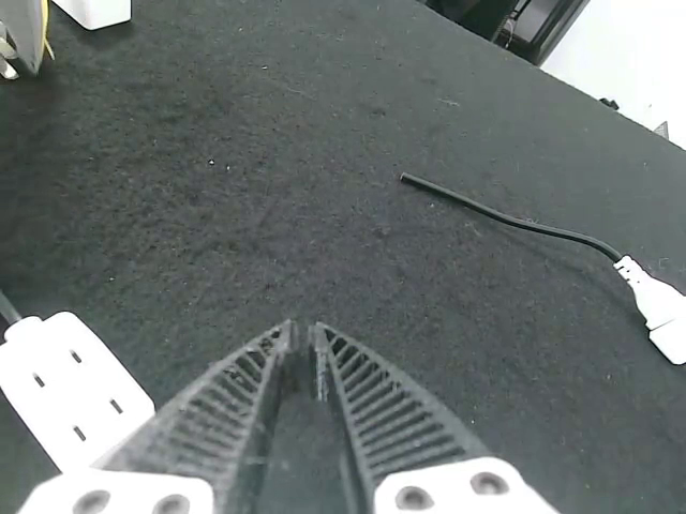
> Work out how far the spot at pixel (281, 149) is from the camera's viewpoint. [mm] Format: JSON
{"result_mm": 265}
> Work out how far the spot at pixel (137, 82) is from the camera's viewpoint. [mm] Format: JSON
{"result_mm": 261}
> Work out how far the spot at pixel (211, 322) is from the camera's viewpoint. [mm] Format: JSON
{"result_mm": 203}
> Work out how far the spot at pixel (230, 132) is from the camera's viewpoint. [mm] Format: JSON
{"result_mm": 262}
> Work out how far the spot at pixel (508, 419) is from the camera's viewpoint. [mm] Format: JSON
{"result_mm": 216}
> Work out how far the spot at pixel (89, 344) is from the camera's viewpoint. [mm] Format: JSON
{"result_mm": 179}
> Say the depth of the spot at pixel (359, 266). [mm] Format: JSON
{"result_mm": 238}
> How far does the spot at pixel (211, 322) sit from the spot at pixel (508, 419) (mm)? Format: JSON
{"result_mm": 136}
